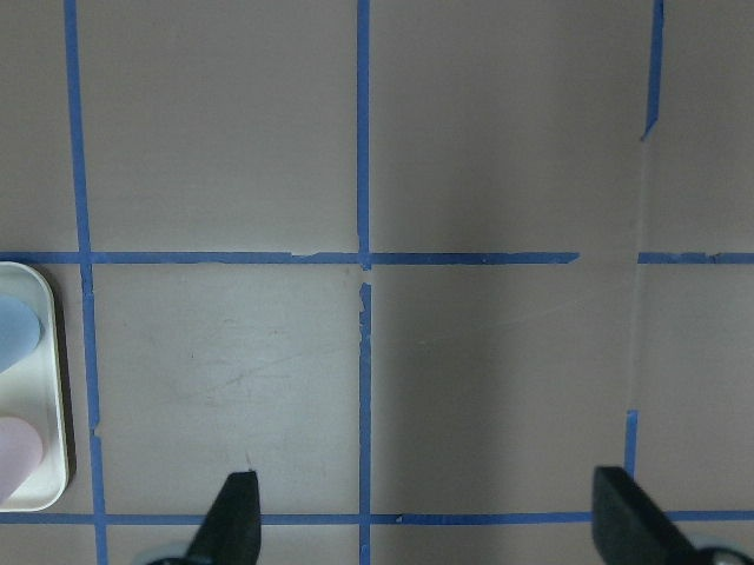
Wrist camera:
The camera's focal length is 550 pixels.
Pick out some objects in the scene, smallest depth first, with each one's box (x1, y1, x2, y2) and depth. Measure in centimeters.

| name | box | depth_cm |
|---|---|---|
| light blue cup | [0, 294, 41, 373] | 44.1 |
| light pink cup | [0, 417, 44, 504] | 46.4 |
| white tray | [0, 262, 68, 512] | 48.0 |

